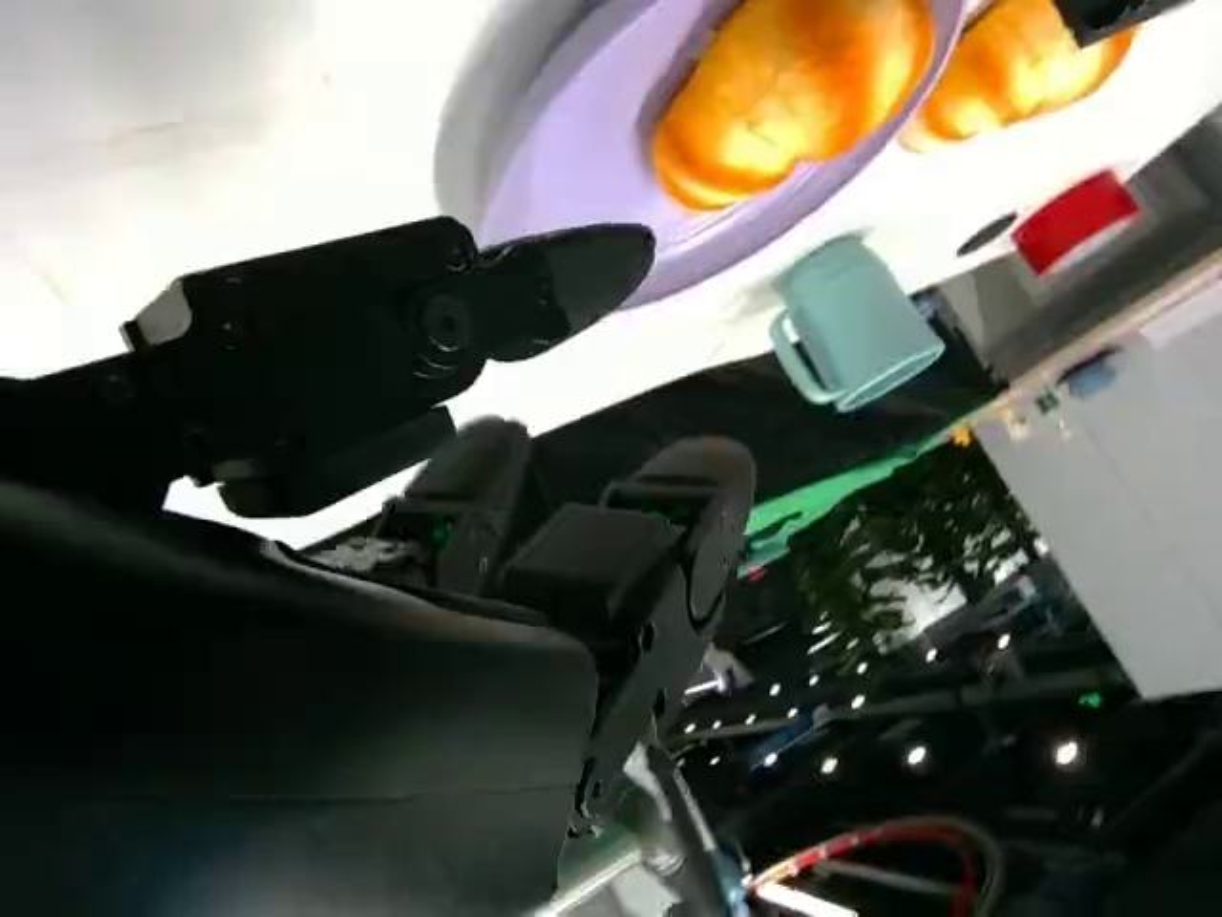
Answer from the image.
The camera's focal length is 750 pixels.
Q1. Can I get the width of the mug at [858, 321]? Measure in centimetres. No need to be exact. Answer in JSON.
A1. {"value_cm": 9}

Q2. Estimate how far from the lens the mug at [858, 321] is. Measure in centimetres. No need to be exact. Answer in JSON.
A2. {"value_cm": 48}

